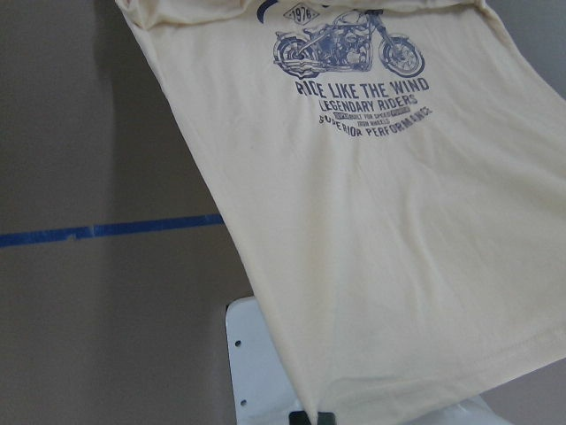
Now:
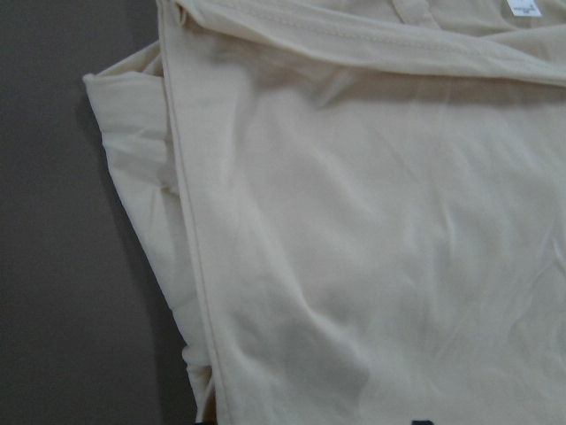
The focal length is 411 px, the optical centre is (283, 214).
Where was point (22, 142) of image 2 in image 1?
out of view
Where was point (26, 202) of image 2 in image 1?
out of view
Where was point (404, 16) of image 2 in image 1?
out of view
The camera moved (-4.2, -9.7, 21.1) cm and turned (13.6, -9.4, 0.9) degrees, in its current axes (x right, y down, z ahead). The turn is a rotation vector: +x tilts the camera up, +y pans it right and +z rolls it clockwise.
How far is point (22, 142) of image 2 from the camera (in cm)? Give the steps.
In image 1: out of view, so can't triangulate
Depth ≈ 18.3 cm
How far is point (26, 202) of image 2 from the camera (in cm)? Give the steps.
In image 1: out of view, so can't triangulate
Depth ≈ 17.8 cm
